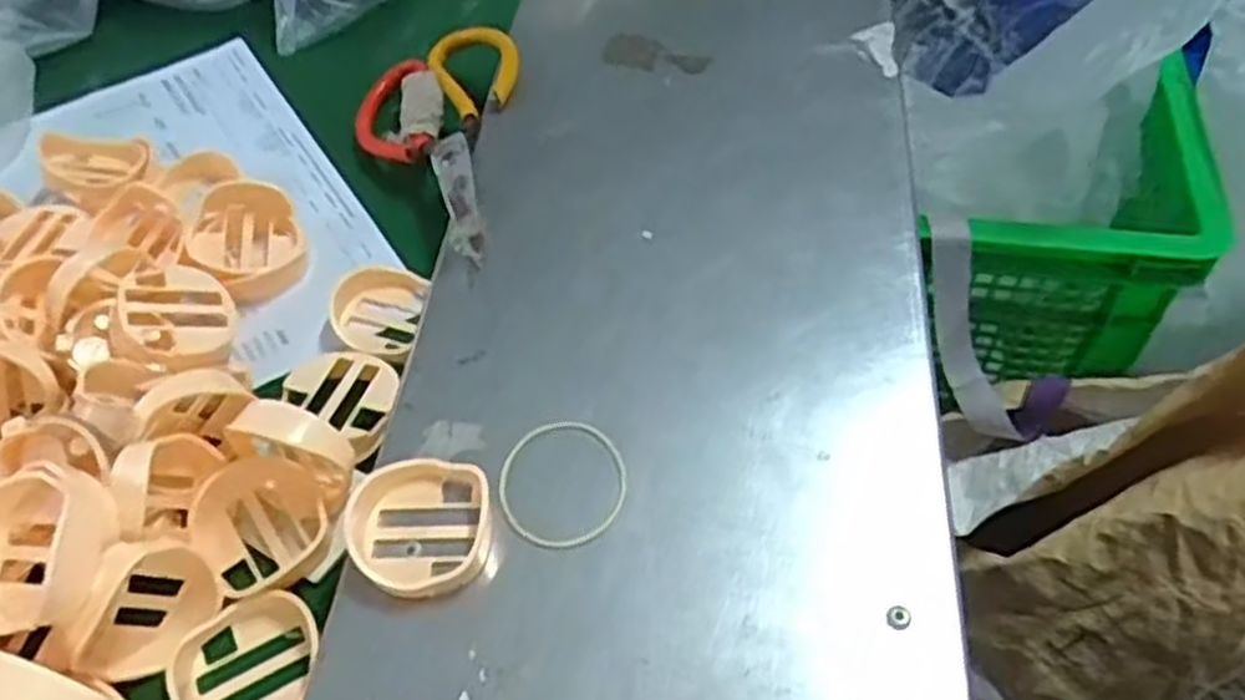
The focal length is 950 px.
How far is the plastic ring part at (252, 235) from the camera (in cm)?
51.3
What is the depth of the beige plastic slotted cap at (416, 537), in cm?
37.7
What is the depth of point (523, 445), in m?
0.392
